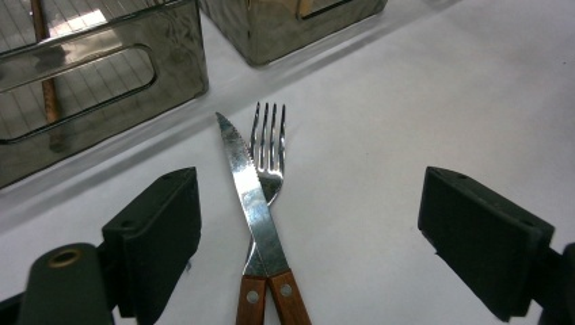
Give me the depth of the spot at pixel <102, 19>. Somewhere near 22.7 cm.
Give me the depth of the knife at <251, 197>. Somewhere near 17.3 cm.
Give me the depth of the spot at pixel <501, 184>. Somewhere near 20.4 cm.
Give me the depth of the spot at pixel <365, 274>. Somewhere near 16.7 cm.
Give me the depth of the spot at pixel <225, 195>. Somewhere near 17.8 cm.
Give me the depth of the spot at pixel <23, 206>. Somewhere near 16.2 cm.
